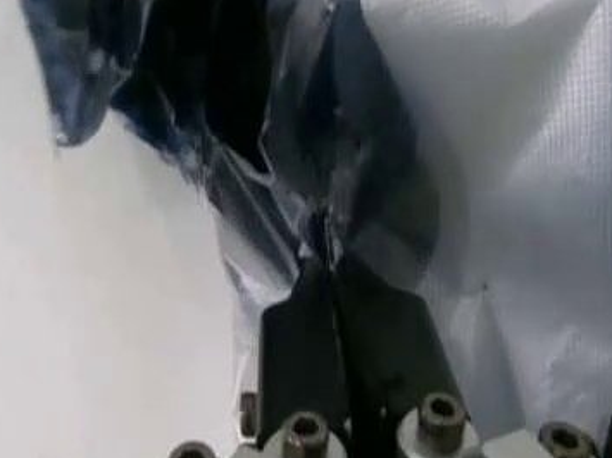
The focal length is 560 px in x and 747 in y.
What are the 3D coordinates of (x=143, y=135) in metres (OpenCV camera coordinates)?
(-0.040, -0.017, 0.138)

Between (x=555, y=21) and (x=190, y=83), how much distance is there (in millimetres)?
79

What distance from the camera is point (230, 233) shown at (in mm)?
139

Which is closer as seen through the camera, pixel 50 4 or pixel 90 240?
pixel 50 4

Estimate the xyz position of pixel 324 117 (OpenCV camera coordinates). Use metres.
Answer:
(0.004, -0.017, 0.120)

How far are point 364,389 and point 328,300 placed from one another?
0.073ft

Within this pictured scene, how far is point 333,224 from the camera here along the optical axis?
0.12 meters

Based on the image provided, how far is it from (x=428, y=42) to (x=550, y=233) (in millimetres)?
41

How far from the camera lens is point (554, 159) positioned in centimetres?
12.2

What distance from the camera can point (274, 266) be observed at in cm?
13.5

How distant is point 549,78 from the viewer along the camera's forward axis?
12.3cm

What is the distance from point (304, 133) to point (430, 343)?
0.140ft

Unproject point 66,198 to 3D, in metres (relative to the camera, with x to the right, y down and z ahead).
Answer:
(-0.078, -0.007, 0.178)

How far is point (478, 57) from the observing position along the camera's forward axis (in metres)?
0.13

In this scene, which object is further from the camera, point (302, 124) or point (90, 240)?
point (90, 240)

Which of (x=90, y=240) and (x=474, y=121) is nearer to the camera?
(x=474, y=121)

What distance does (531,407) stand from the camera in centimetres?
12.9

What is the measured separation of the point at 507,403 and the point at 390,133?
2.17 inches

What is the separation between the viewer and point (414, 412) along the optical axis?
9.5 centimetres

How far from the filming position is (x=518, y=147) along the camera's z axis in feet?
0.41

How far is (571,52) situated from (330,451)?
8.2cm
